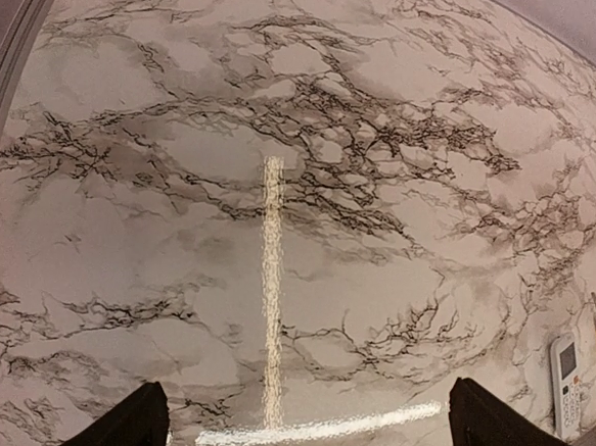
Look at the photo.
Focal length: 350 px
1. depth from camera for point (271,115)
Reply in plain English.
It's about 28.4 cm away.
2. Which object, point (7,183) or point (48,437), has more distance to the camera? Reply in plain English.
Point (7,183), by depth.
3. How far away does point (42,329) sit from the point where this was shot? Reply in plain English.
The depth is 20.3 cm.
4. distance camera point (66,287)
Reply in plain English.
Around 21.5 cm.
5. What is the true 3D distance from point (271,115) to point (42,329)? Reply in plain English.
Approximately 25.3 cm.
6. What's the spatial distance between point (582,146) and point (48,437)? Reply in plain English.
Straight line: 76.3 cm.
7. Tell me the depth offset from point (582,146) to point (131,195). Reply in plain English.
My estimate is -18.5 cm.
